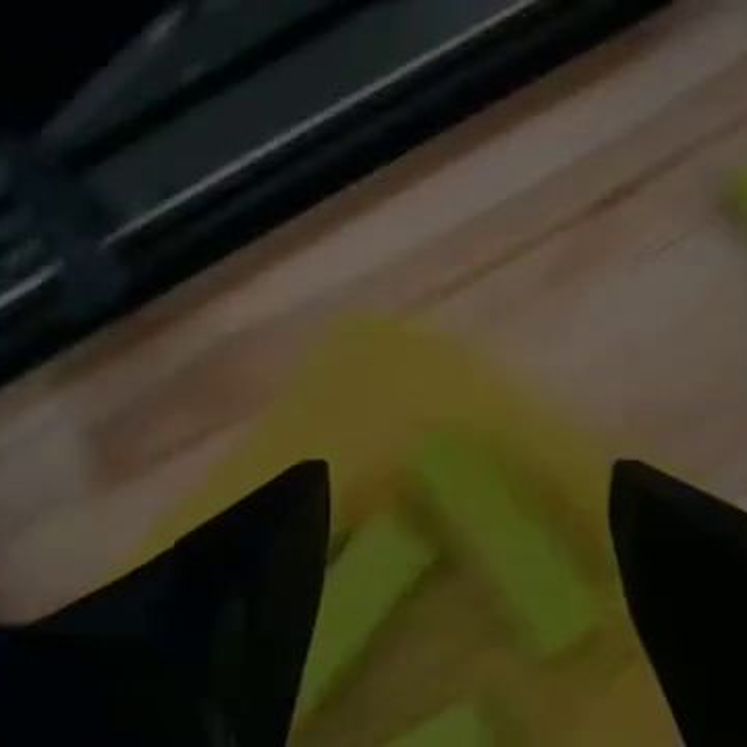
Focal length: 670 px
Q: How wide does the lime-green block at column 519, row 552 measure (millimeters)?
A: 23 millimeters
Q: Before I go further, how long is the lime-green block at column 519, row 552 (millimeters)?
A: 77 millimeters
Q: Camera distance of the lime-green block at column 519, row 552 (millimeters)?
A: 203 millimeters
